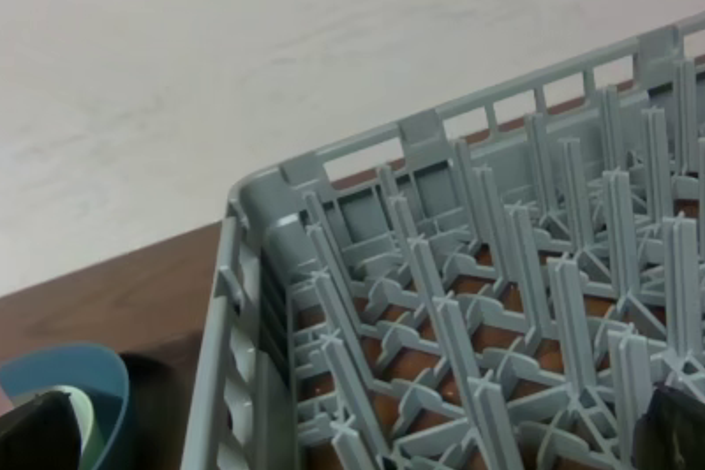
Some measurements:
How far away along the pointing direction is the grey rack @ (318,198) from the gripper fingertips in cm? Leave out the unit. 33.7
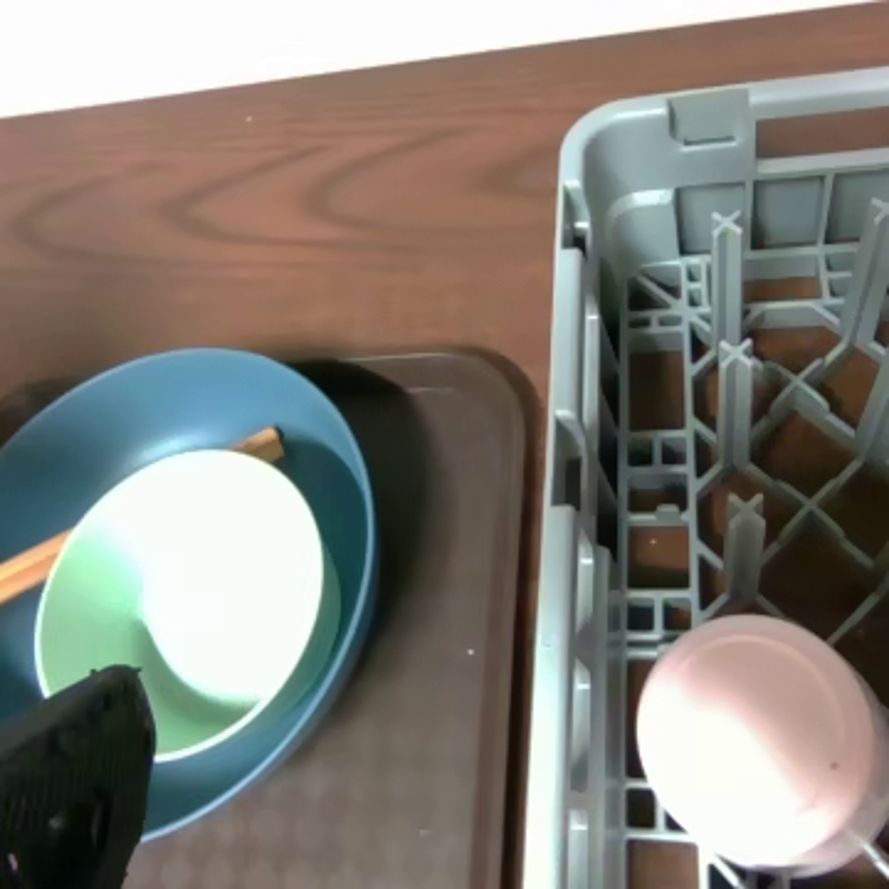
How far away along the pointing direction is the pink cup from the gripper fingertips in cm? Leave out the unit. 7.6
